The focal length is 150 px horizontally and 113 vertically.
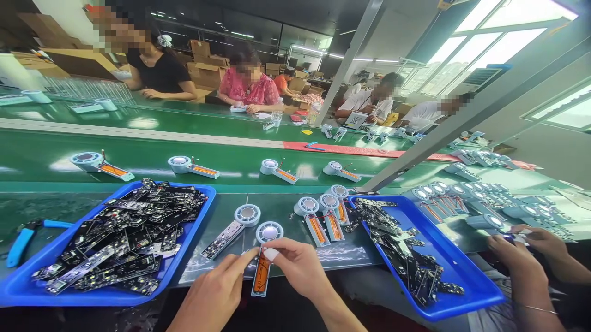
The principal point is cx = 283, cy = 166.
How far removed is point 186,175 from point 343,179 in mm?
614

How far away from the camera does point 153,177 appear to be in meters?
0.463

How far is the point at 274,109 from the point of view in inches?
38.53

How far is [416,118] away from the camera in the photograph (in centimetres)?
137.0

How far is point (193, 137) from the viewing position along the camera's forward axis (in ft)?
1.934

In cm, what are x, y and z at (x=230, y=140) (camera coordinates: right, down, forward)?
(-23.6, -15.6, 64.9)

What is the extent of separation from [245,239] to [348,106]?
5.543ft

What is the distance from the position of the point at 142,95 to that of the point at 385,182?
1.504m

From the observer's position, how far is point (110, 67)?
4.204 feet

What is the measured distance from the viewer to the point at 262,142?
735 mm

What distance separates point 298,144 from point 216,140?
38.6 centimetres

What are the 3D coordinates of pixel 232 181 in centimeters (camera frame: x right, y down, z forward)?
(-17.4, 6.7, 50.0)

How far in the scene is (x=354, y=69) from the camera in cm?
430.2

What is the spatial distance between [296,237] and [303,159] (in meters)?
0.886

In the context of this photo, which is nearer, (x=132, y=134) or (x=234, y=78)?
(x=132, y=134)

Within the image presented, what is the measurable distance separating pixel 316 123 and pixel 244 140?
1.905ft

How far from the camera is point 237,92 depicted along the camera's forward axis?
103.6cm

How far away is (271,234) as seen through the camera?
0.309 metres

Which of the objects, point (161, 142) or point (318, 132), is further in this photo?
point (318, 132)

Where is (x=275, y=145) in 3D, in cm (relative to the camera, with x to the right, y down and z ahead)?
(-3.6, -14.2, 74.1)
